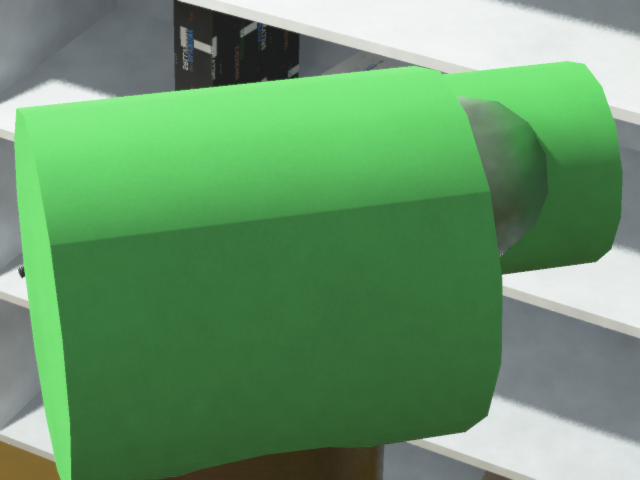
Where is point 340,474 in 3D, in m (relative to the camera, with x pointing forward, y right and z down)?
(0.409, 0.005, 0.053)

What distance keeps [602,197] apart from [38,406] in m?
1.706

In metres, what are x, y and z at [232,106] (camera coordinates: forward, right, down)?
(0.388, -0.019, -0.028)

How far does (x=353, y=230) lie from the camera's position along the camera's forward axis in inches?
14.66

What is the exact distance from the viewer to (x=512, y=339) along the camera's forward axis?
2.112 m

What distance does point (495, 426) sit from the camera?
1.983m

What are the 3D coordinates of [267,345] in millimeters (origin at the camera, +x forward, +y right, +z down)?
(370, -11, 21)

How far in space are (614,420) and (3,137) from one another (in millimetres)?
744

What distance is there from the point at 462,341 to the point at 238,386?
0.048 m

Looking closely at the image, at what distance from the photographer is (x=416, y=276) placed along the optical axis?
375 millimetres

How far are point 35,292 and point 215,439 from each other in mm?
61

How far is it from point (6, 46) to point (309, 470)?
1725 mm

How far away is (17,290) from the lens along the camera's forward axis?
7.097ft

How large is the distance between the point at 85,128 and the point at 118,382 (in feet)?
0.178

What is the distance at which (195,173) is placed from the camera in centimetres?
37.1

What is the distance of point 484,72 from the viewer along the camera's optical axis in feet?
2.441

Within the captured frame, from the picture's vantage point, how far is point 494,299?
38.0 cm

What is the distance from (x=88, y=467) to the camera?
0.377 m
